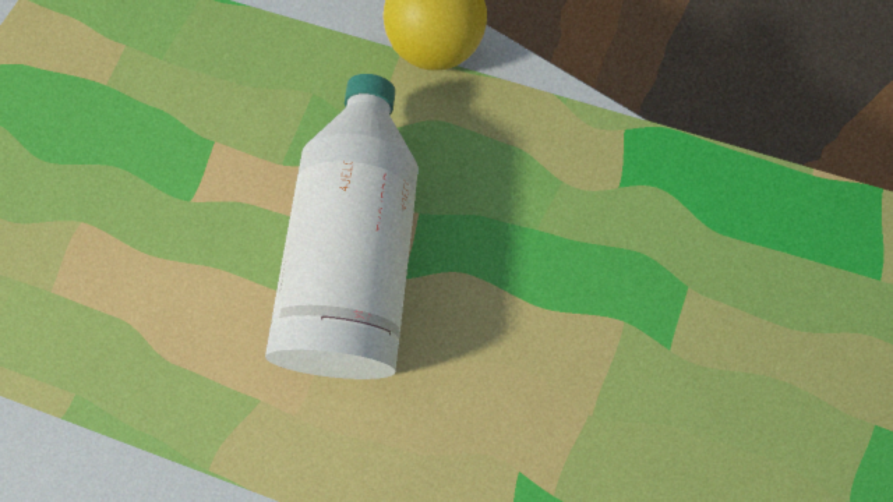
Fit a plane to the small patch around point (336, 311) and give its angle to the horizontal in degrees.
9

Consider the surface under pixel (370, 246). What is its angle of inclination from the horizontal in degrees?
30

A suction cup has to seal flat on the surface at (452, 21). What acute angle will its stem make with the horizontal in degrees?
42

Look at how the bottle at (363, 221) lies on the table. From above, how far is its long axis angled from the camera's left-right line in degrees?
85

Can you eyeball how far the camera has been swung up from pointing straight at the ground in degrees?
21

